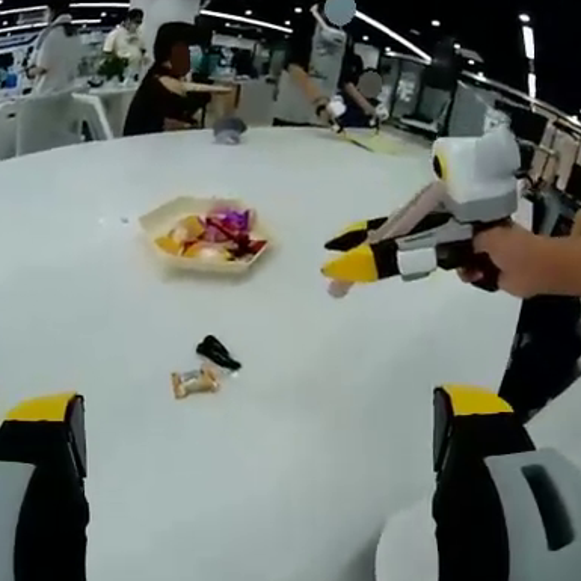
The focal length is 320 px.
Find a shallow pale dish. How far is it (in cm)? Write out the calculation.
Location: (159, 222)
Edges: (141, 232), (271, 238)
Size in the image = sqrt((271 - 141)^2 + (238 - 232)^2) = 130 px
Real size ≈ 20.4 cm
Depth = focal length * real size / size in the image = 320 * 20.4 / 130 = 50.2 cm
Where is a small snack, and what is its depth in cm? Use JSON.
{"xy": [195, 381], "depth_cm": 28.1}
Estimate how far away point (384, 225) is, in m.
0.282
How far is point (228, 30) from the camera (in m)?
4.829
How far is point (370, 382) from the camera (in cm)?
30.7
